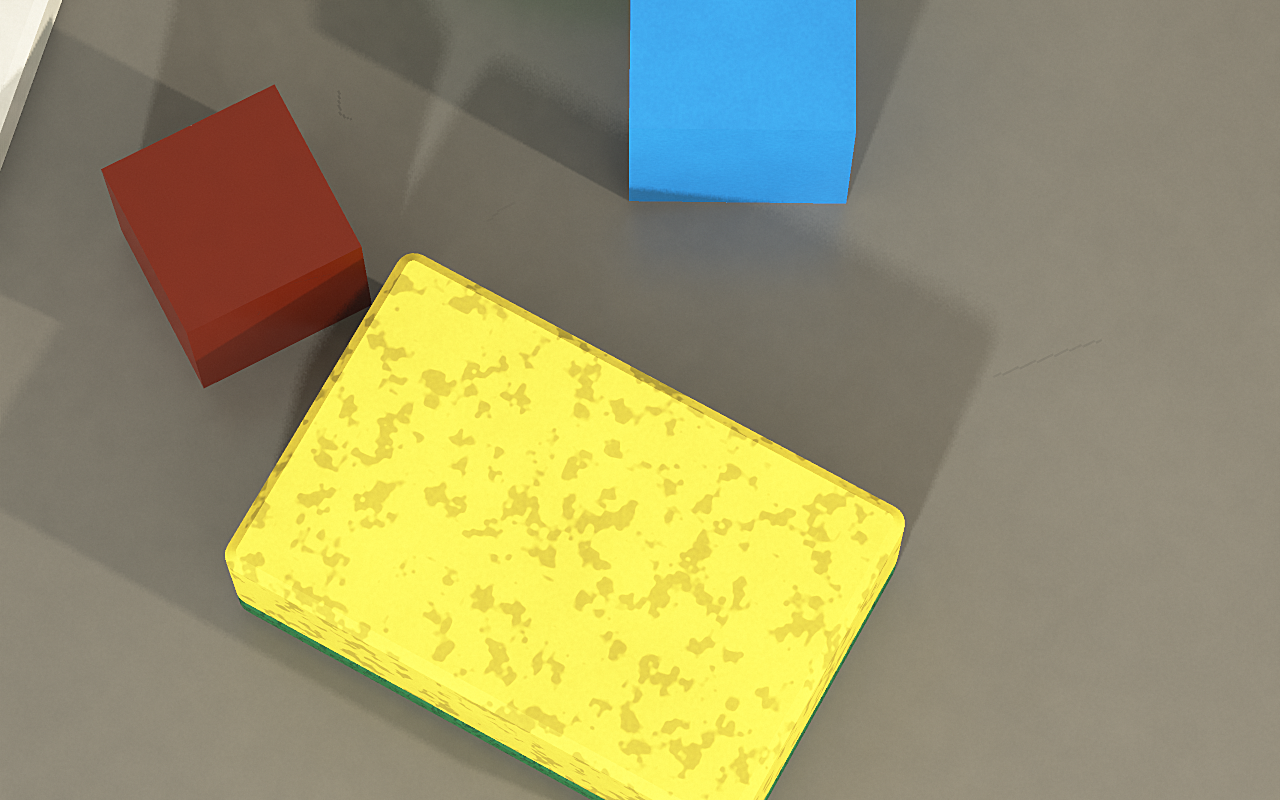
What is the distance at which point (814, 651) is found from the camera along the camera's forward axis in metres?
0.790

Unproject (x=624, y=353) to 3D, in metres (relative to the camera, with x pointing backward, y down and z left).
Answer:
(-0.839, -0.008, 0.003)

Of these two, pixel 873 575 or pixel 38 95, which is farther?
pixel 38 95

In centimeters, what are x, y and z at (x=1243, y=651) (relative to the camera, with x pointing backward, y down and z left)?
(-82.4, 4.4, -10.7)

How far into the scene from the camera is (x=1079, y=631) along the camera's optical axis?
825 mm

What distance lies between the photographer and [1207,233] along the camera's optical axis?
84.5cm

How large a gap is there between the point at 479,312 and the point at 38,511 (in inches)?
3.53

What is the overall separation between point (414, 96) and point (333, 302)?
47mm

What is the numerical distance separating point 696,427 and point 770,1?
0.077m

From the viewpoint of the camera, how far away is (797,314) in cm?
84.1

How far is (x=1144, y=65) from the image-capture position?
0.854m

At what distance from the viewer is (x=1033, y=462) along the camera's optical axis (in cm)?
83.3

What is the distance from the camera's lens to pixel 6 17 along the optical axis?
2.761 feet

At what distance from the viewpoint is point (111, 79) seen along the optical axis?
853mm

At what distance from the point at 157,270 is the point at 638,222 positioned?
9.2 centimetres

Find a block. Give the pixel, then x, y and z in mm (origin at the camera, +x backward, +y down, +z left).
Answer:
(239, 235), at (-809, -29, 69)

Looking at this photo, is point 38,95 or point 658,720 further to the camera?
point 38,95
